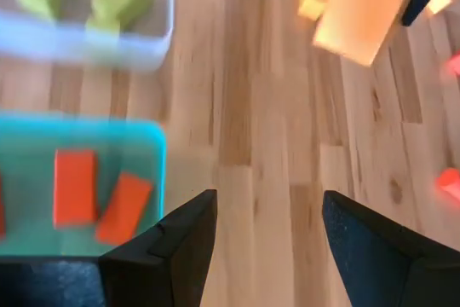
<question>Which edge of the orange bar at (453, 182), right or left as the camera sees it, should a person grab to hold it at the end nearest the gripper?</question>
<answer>Left</answer>
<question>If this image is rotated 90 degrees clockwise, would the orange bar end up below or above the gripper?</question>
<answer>Below</answer>
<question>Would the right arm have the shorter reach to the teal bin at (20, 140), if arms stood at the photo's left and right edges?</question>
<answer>No</answer>
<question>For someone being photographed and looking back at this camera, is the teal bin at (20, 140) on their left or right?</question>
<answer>Right</answer>
